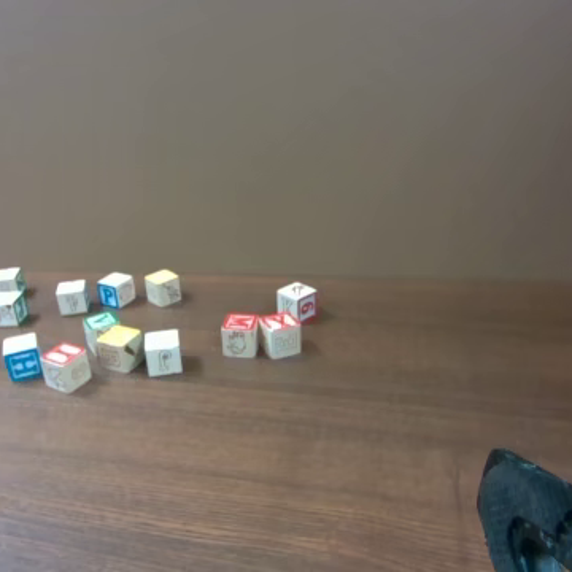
The cream cube at column 164, row 363 lies ahead of the gripper tips, along the gripper axis, by 314 millimetres.
Distance from the claw tips to the red-faced cube at column 242, row 323 is estimated at 381 millimetres.
